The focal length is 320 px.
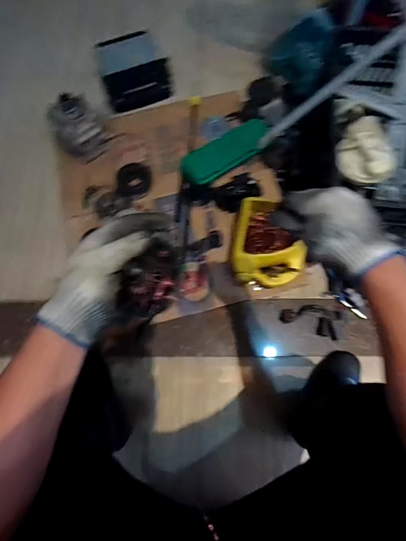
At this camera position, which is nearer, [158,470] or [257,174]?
[158,470]

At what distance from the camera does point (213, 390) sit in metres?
0.794

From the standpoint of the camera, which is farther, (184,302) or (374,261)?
(184,302)

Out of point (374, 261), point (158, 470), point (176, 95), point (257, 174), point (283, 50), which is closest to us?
point (374, 261)

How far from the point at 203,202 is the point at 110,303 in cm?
67.2

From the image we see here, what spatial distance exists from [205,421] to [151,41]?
1.266 m

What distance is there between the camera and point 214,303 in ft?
2.782

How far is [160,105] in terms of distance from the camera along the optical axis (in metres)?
1.087

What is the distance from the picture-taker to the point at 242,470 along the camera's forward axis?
0.725 metres

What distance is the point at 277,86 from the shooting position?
1.083 metres

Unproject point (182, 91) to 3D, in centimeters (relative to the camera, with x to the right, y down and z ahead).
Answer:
(-7.3, -62.4, 112.1)

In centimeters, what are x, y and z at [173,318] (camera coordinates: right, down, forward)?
(-7.6, 12.5, 82.7)

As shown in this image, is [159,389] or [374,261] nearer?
[374,261]

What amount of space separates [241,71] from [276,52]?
12.0cm

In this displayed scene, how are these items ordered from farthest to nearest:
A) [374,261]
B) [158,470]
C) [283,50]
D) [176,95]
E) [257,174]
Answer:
[176,95], [283,50], [257,174], [158,470], [374,261]

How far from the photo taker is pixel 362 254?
32.7 centimetres

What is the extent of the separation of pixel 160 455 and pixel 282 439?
283mm

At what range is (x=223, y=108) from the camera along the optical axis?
41.12 inches

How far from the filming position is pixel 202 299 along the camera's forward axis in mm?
851

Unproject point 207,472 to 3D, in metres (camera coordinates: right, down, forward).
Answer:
(0.010, 0.457, 0.728)

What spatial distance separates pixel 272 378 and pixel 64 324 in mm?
641

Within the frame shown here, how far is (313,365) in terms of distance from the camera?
82.6 cm

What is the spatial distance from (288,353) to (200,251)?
0.358 metres
